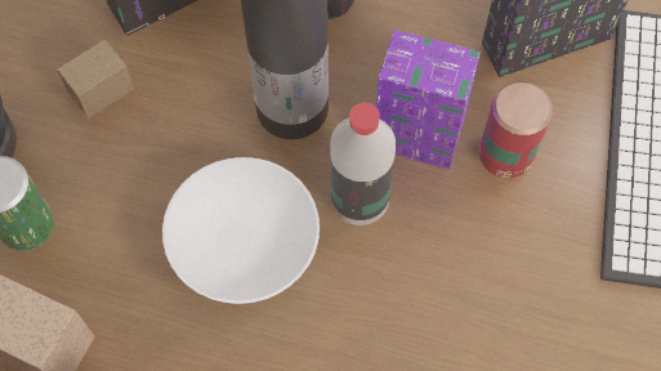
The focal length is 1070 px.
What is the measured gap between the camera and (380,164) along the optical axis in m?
1.105

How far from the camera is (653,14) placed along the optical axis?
1.336m

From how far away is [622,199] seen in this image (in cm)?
123.2

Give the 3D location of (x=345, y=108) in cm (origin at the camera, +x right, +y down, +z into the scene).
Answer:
(1.9, -9.3, 130.0)

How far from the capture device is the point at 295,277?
3.771 feet

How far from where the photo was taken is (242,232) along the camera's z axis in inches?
48.43

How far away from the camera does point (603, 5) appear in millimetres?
1247

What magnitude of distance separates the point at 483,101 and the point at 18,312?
597 mm

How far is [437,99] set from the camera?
1125 mm

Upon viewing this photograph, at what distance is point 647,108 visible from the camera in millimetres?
1279

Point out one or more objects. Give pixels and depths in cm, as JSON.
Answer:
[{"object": "box", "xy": [95, 79], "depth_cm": 125.2}, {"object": "bottle", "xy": [361, 165], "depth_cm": 110.0}]

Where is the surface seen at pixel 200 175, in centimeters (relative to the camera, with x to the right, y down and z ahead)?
(-14.7, -1.1, 120.4)
